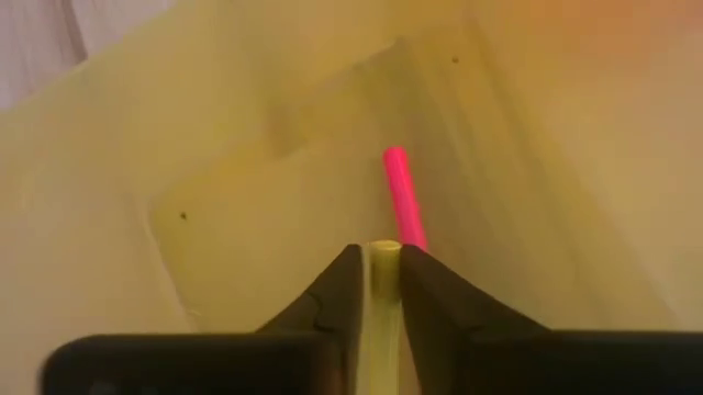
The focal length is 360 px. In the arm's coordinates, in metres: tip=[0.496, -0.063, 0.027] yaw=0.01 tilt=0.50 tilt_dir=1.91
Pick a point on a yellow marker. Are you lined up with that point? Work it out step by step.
Yellow marker: pixel (382, 263)
Spot straight below the gripper: (382, 259)
Offset right in the picture ≈ 0.000 m
Offset up in the picture ≈ -0.001 m
Picture right, in the arm's axes = (cos(yaw), sin(yaw)) = (cos(0.01), sin(0.01)) = (1.000, 0.010)
Picture up, in the arm's axes = (-sin(yaw), cos(yaw)) = (-0.010, 1.000)
Move = offset right · picture right + offset up · picture up = 0.000 · (1.000, 0.010) + (-0.001) · (-0.010, 1.000) = (0.000, -0.001) m
Target = tip + move = (0.496, -0.063) + (0.000, -0.001) = (0.496, -0.064) m
Length of the move = √(0.000² + (-0.001)²) = 0.001 m
Lined up (within 0.02 m)? 0.001 < 0.02, so yes
